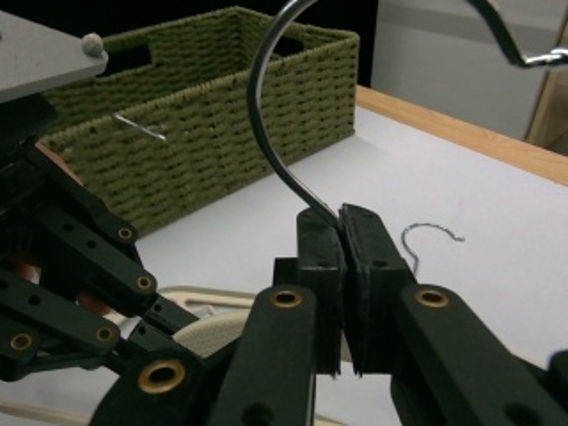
Operator: Distance of the point at [31, 304] relative to the point at [297, 334] in cm? Use a full sentence.
Robot: The point at [297, 334] and the point at [31, 304] sit about 10.9 cm from each other.
Operator: Which is the closer of the two, the point at [430, 107] or the point at [378, 119]? Use a full sentence.
Robot: Depth-wise, of the point at [430, 107] and the point at [378, 119], the nearer is the point at [378, 119].
Operator: So how far is the point at [242, 78] from the point at [378, 119] in cm? Use a full sentence.
Robot: The 3D distance between the point at [242, 78] and the point at [378, 119] comes to 23.2 cm.
Operator: The point at [419, 272] — depth in cm? Use a full sentence.
Robot: In camera coordinates, the point at [419, 272] has a depth of 30.8 cm.
Operator: how far away is the point at [510, 167] from the camera in this shot
In cm, please. Use a full sentence.
Robot: Along the camera's viewing axis, the point at [510, 167] is 40.7 cm out.
Operator: What's the depth of the point at [297, 334] in this frame in cm? Use a full sentence.
Robot: Looking through the camera, the point at [297, 334] is about 6.1 cm away.
Operator: Which is closer to the camera if you compare the point at [242, 78] and the point at [31, 304]? Use a full sentence.
Robot: Weighing the point at [242, 78] against the point at [31, 304] for camera distance, the nearer is the point at [31, 304].
Operator: What distance is there between the point at [430, 107] and the point at [419, 272] in cm? Use a full sentence.
Robot: The estimated distance from the point at [419, 272] to the point at [430, 107] is 145.8 cm.
